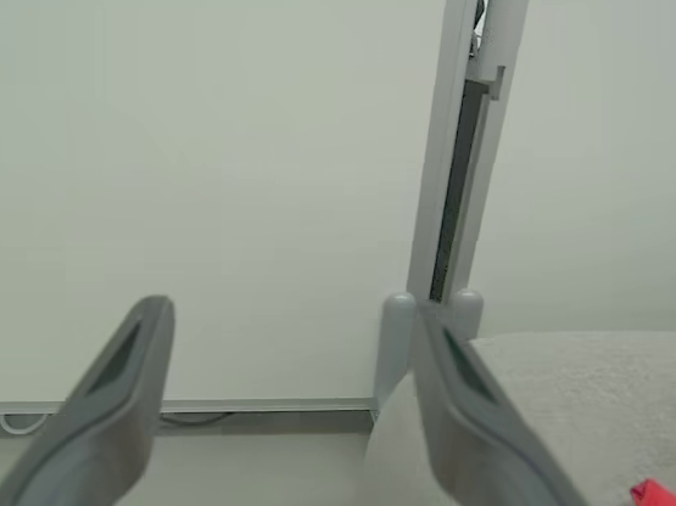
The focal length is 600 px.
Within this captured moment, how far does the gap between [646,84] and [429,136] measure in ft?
0.731

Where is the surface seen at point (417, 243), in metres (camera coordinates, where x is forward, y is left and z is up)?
(0.680, -0.087, 0.010)

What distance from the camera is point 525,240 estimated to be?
0.696m

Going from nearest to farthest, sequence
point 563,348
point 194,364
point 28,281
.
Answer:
1. point 563,348
2. point 28,281
3. point 194,364

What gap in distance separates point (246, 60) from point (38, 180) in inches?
9.69

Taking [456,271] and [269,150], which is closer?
[269,150]

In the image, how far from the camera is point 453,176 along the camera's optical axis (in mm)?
654

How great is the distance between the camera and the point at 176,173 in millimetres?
608

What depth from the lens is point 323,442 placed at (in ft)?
2.654

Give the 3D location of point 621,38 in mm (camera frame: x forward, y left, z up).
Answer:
(602, -273, 207)

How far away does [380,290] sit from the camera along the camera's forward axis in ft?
2.301

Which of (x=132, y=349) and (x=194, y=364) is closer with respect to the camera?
(x=132, y=349)

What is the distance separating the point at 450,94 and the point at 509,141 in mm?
85

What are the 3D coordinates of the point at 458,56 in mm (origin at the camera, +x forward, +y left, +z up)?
(592, -114, 189)

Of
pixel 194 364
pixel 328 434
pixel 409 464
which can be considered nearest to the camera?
pixel 409 464

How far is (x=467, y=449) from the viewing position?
0.080m

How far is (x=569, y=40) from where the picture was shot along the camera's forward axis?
599 millimetres

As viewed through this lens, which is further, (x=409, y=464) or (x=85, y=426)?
(x=409, y=464)

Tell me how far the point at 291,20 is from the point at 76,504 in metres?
0.549

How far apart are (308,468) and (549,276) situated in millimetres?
385

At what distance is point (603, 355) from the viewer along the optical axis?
42.2 cm

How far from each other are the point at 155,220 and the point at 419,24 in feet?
1.080

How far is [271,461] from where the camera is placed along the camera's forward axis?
76.7cm
